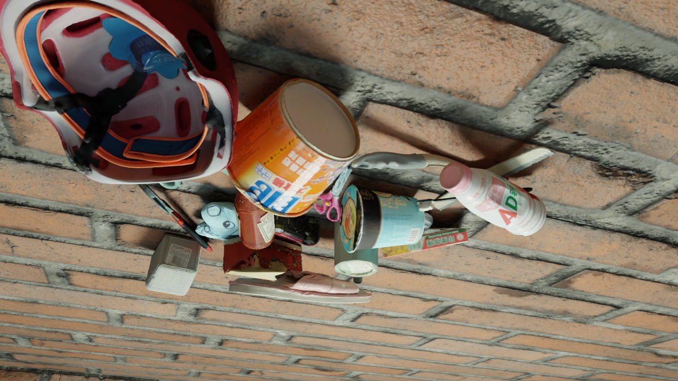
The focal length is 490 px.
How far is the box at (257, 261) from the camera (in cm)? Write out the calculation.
Edge pixels: (223, 257), (301, 260)
Real size across the view ≈ 15.6 cm
Size in the image = √((301 - 223)² + (260 - 257)²) = 78 px
Depth = focal length · real size / size in the image = 490 · 15.6 / 78 = 98.0 cm
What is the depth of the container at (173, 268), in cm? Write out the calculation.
Edge pixels: (181, 236), (167, 293)
Real size across the view ≈ 12.2 cm
Size in the image = √((181 - 167)² + (293 - 236)²) = 59 px
Depth = focal length · real size / size in the image = 490 · 12.2 / 59 = 101.3 cm
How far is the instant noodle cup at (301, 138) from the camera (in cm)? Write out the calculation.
Edge pixels: (335, 95), (246, 197)
Real size across the view ≈ 16.8 cm
Size in the image = √((335 - 246)² + (197 - 95)²) = 135 px
Depth = focal length · real size / size in the image = 490 · 16.8 / 135 = 61.0 cm
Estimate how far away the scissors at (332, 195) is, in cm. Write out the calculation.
Edge pixels: (348, 166), (334, 222)
Real size across the view ≈ 9.5 cm
Size in the image = √((348 - 334)² + (222 - 166)²) = 58 px
Depth = focal length · real size / size in the image = 490 · 9.5 / 58 = 80.3 cm
